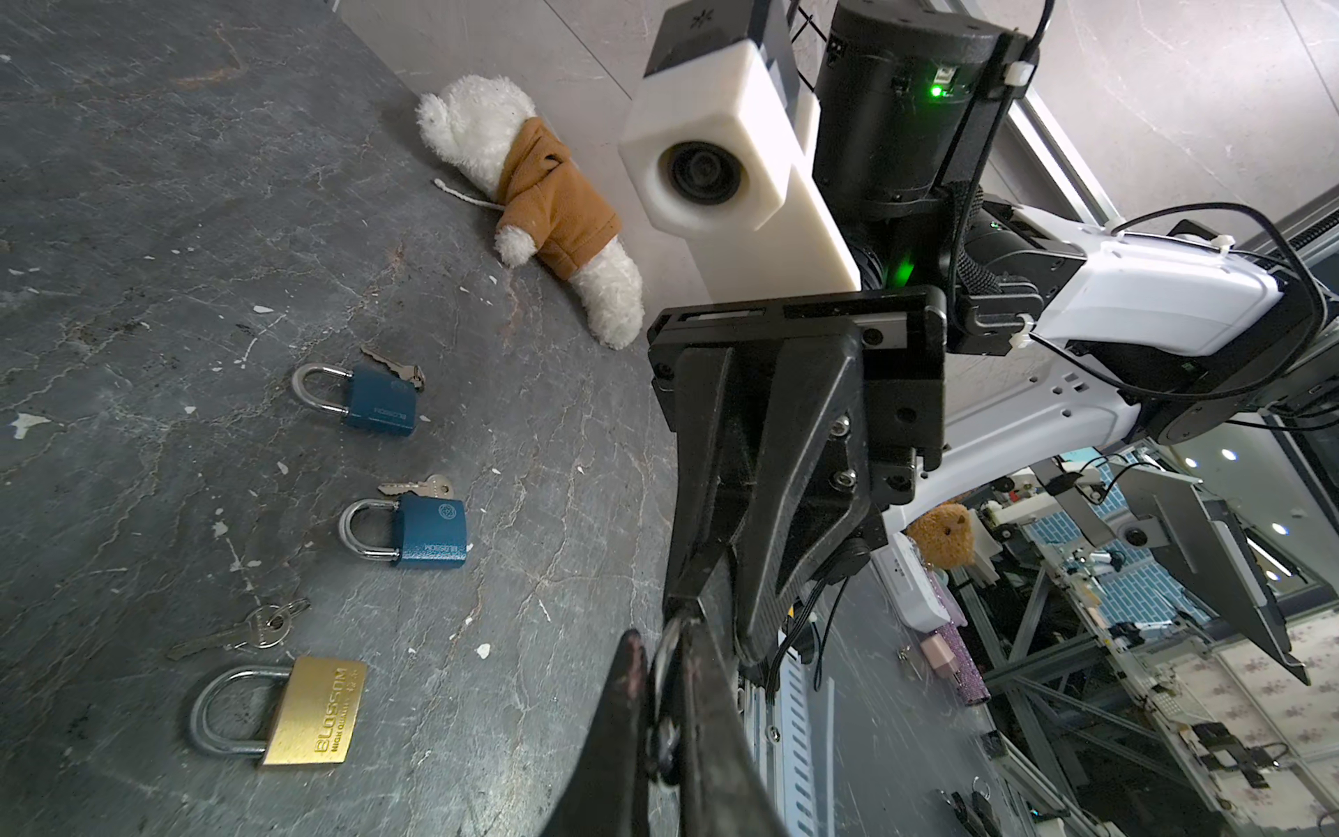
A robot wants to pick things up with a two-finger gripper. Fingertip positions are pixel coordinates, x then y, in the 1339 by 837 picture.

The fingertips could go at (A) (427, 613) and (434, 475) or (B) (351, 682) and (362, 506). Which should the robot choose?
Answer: A

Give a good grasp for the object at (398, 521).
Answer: [[400, 592], [402, 485]]

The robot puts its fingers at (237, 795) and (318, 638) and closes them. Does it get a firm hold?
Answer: Yes

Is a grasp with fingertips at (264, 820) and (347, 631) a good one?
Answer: Yes

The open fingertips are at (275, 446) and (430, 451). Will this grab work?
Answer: No

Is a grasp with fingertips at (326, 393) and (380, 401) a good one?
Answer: No

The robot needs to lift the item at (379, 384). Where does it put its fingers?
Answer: [[334, 356], [400, 451]]

